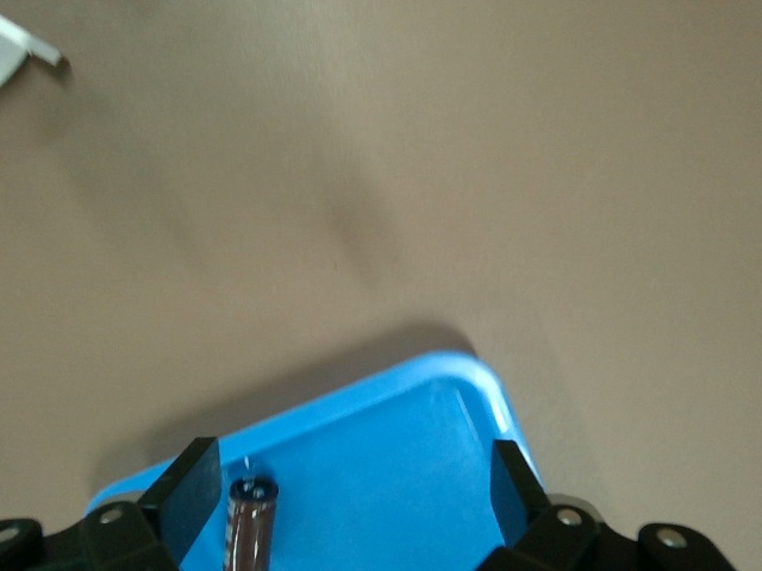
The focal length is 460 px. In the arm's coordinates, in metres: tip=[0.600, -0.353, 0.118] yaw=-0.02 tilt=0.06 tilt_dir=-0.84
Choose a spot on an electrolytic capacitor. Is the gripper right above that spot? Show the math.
Electrolytic capacitor: pixel (253, 494)
Going straight down, the gripper lands at: (360, 383)
Gap right in the picture ≈ -0.066 m
Gap up in the picture ≈ -0.071 m
Picture right, in the arm's axes = (cos(yaw), sin(yaw)) = (cos(-0.02), sin(-0.02)) = (1.000, -0.020)
Picture up, in the arm's axes = (-sin(yaw), cos(yaw)) = (0.020, 1.000)
Move = gap right * picture right + gap up * picture up = -0.066 * (1.000, -0.020) + (-0.071) * (0.020, 1.000) = (-0.067, -0.070) m
Goal = tip + move = (0.600, -0.353) + (-0.067, -0.070) = (0.533, -0.423) m
Distance to move = sqrt((-0.067)^2 + (-0.070)^2) = 0.097 m
Lined up (within 0.02 m)? 0.097 >= 0.02, so no
